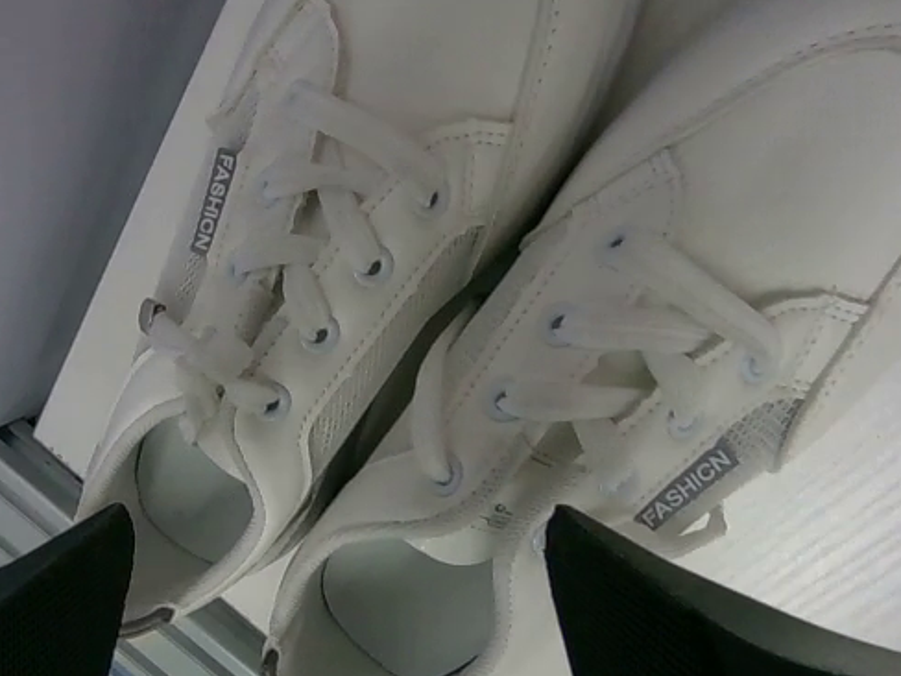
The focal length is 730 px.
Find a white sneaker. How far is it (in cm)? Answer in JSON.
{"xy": [732, 266], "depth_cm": 15.0}
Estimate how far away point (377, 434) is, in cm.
19.5
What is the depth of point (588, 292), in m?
0.152
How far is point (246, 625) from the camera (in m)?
0.311
